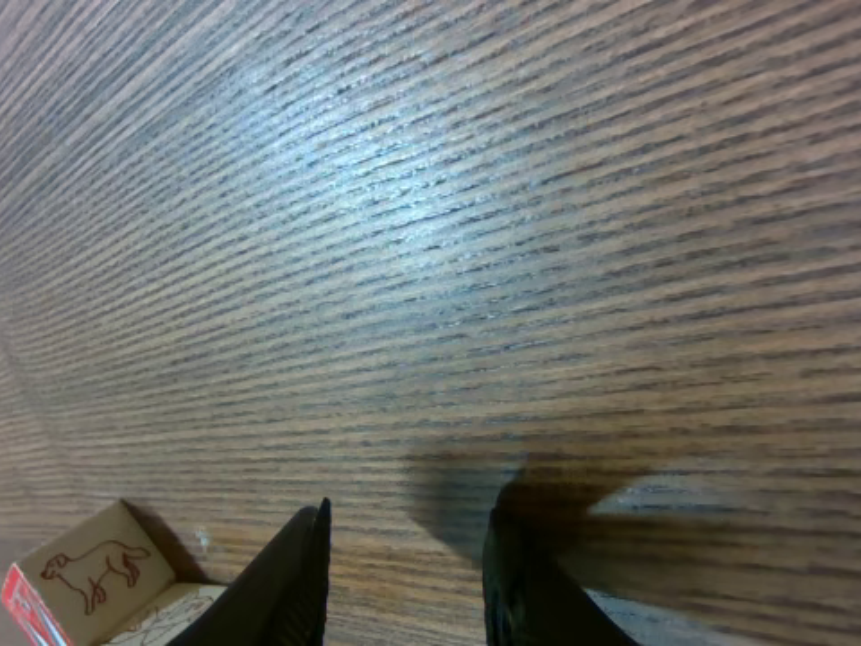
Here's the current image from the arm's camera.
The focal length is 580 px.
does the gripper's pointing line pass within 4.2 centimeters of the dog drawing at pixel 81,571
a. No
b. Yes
a
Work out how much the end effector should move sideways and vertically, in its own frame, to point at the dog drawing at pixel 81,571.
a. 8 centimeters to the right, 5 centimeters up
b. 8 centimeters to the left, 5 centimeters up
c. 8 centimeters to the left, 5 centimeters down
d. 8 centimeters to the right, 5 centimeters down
c
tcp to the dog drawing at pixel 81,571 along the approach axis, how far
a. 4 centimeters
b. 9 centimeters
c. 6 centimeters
a
